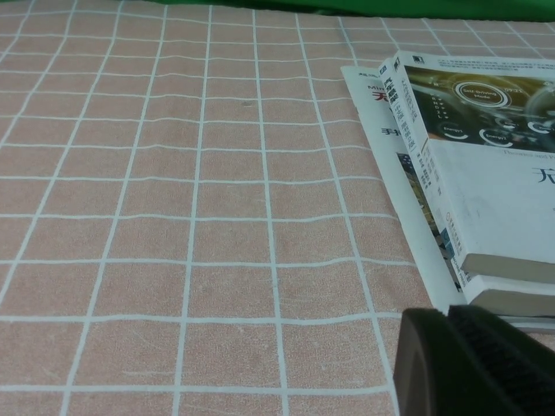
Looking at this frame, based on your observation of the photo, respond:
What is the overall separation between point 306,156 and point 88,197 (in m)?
0.172

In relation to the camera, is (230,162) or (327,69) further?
(327,69)

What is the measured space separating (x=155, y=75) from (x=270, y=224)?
0.240 m

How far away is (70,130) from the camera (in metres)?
0.430

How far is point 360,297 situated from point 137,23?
17.77 inches

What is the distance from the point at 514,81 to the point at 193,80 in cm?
28.4

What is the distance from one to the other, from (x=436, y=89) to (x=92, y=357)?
321 millimetres

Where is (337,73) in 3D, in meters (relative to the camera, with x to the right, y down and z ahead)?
(0.061, -0.138, 0.539)

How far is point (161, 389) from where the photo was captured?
0.844 feet

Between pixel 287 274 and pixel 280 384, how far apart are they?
76 millimetres

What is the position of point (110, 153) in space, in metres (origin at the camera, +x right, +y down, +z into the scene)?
(-0.133, -0.044, 0.409)

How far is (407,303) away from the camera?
0.307 meters

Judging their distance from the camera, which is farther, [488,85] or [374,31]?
[374,31]

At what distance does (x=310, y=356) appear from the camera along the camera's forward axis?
27.7 cm

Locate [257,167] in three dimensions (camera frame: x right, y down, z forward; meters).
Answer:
(-0.016, -0.032, 0.408)

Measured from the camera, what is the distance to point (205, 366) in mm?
269

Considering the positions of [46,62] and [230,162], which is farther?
[46,62]

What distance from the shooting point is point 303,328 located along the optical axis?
0.291m

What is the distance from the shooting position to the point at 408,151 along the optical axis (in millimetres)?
407

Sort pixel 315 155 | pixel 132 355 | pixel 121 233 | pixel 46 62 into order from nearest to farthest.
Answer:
pixel 132 355 → pixel 121 233 → pixel 315 155 → pixel 46 62

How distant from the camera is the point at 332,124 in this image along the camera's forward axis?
0.463m

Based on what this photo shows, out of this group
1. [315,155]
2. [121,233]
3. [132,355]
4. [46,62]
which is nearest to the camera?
[132,355]

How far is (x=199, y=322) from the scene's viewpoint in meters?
0.290
